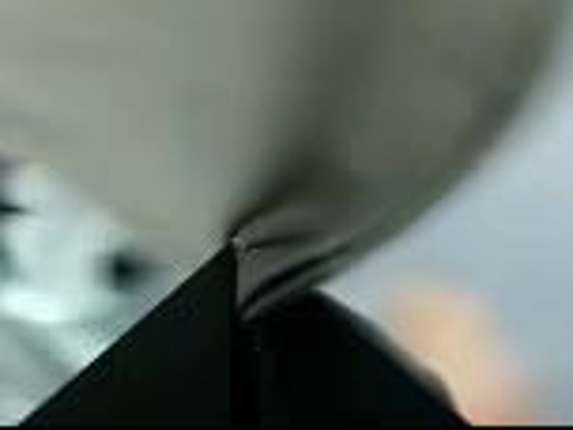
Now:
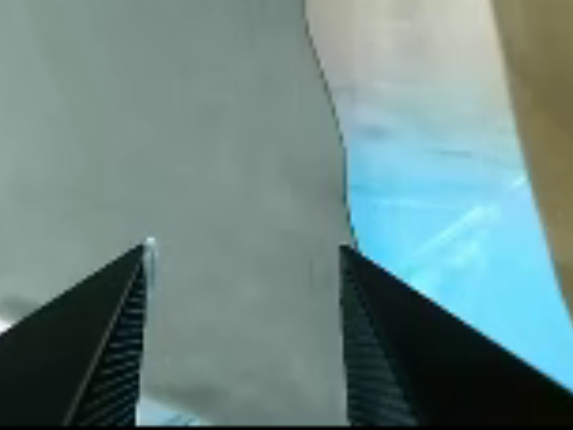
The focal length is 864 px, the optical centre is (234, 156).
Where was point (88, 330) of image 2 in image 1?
on the gripper
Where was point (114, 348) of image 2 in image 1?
on the gripper
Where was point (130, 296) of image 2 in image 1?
on the gripper
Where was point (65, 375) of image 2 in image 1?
on the gripper
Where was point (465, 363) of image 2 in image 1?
on the gripper
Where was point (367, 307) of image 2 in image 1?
on the gripper
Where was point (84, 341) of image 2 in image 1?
on the gripper
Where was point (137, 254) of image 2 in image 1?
on the gripper
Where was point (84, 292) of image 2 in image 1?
on the gripper
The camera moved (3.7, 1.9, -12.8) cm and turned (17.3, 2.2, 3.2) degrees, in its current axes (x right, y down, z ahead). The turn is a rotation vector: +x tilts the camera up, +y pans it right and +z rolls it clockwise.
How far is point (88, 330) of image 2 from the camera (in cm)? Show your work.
Match in image 1: it moves with the camera, so can't triangulate
Estimated depth ≈ 12.5 cm
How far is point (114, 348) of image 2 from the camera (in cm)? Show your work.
Match in image 1: it moves with the camera, so can't triangulate
Estimated depth ≈ 13.4 cm
